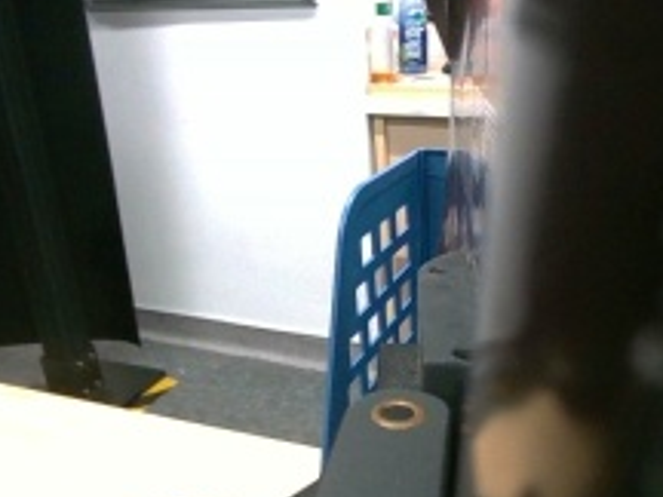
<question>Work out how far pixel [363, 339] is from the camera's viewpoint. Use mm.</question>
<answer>Around 273 millimeters.</answer>
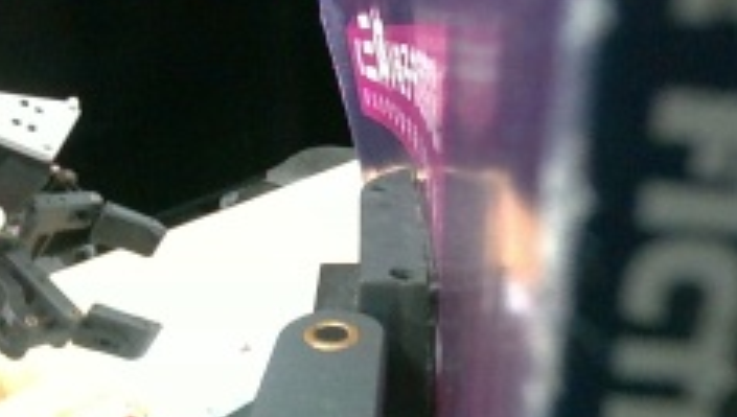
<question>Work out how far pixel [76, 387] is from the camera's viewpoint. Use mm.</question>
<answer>Around 380 millimeters.</answer>
